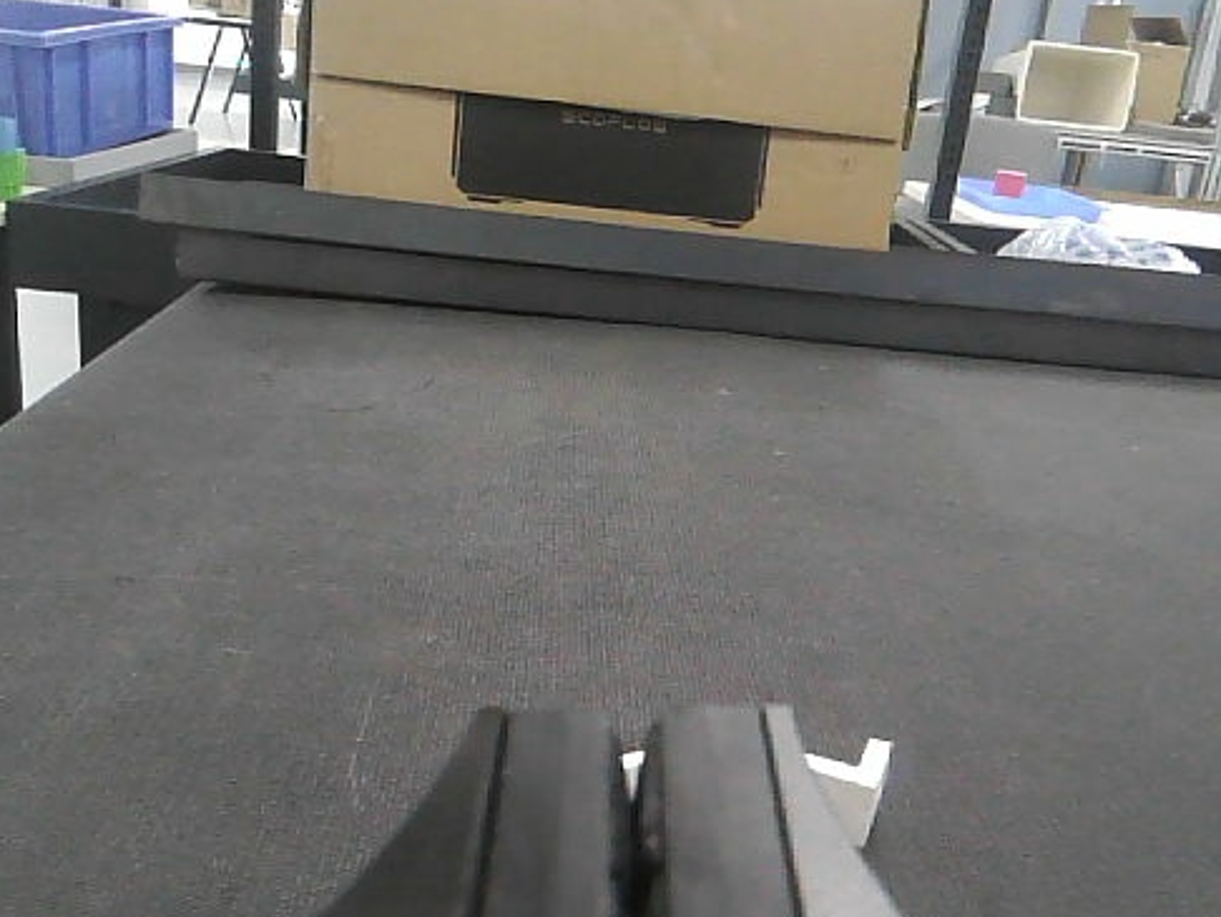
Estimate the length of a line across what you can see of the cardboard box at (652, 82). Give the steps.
Actual span ≈ 44.9 cm
Edges: (310, 42), (906, 113)
Apparent span = √((906 − 310)² + (113 − 42)²) = 600 px
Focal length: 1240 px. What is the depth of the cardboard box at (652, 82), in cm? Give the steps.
Depth = focal length × actual span / apparent span = 1240 × 44.9 / 600 = 92.8 cm
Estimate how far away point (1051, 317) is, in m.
0.976
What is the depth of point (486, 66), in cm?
92.1
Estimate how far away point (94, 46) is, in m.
1.529
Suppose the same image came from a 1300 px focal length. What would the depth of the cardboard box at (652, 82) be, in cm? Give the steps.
Depth = focal length × actual span / apparent span = 1300 × 44.9 / 600 = 97.3 cm
